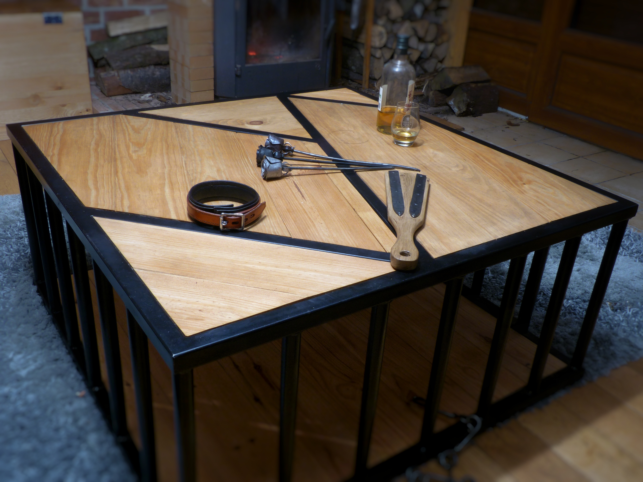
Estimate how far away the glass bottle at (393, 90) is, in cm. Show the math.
Opposite edges: (405, 34), (387, 134)
Actual span ≈ 25.5 cm
Span in the image = √((405 − 387)² + (134 − 34)²) = 102 px
Focal length ≈ 610 px
Depth = focal length × actual span ÷ span in the image = 610 × 25.5 ÷ 102 = 152.5 cm
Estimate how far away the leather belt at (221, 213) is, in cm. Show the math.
Opposite edges: (188, 192), (259, 215)
Actual span ≈ 13.4 cm
Span in the image = √((259 − 188)² + (215 − 192)²) = 75 px
Depth = focal length × actual span ÷ span in the image = 610 × 13.4 ÷ 75 = 109.0 cm
